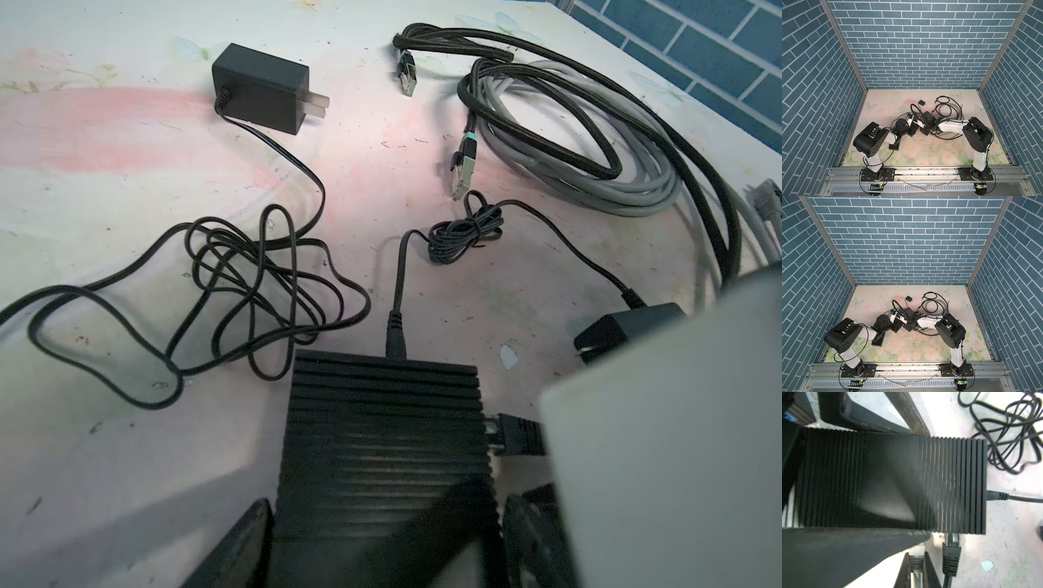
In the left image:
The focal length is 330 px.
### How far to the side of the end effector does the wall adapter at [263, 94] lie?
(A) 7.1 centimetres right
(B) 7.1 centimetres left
B

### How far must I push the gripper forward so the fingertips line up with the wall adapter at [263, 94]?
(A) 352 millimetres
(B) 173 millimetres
B

